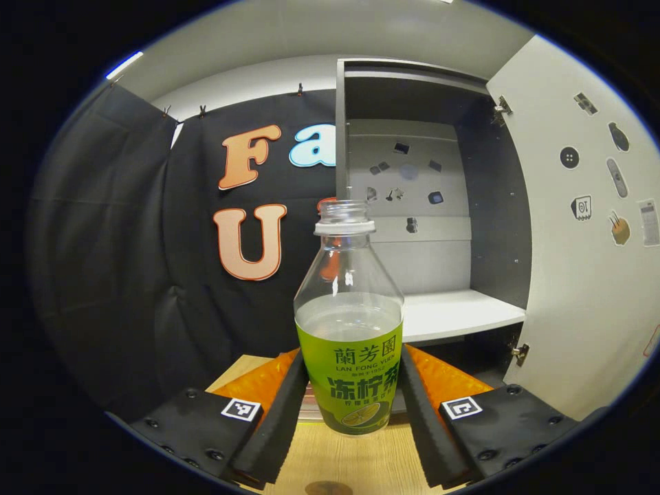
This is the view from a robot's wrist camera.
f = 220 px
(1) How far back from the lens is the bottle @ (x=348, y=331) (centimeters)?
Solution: Around 9.5 cm
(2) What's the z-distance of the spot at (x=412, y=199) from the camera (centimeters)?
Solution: Around 56.5 cm
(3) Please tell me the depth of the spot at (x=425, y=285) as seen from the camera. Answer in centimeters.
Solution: Around 55.7 cm
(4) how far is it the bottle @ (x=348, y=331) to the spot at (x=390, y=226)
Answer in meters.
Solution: Around 0.504 m
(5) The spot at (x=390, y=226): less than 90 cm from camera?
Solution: Yes
